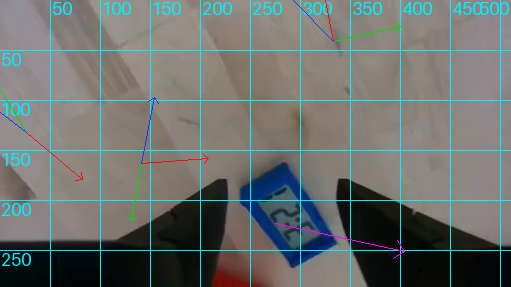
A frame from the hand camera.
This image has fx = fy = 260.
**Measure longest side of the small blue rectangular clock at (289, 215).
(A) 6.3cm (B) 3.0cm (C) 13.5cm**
A

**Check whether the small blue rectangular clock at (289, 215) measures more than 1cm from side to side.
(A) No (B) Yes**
B

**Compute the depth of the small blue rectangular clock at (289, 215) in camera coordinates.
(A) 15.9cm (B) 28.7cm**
A

